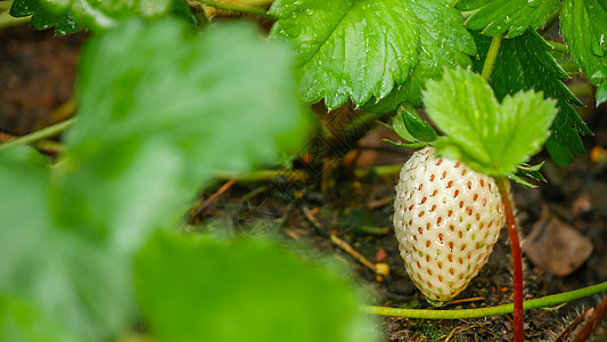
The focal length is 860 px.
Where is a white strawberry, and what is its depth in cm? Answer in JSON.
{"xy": [445, 222], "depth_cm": 21.6}
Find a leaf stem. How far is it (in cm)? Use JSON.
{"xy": [491, 56], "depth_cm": 23.3}
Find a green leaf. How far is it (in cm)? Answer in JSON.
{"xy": [172, 123], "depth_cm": 14.6}
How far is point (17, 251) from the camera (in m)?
0.144
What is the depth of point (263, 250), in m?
0.139
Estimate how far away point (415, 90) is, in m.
0.235
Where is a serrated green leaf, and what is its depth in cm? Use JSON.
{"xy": [538, 76], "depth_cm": 23.8}
